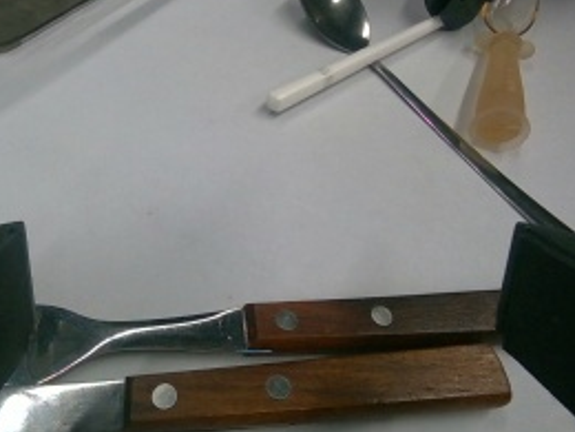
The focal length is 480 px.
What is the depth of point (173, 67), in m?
0.211
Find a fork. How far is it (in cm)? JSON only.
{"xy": [310, 326], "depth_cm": 12.7}
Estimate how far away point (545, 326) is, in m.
0.074
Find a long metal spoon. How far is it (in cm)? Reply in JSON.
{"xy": [330, 1], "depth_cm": 22.8}
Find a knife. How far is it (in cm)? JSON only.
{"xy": [363, 384], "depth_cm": 11.8}
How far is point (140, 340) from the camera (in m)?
0.129
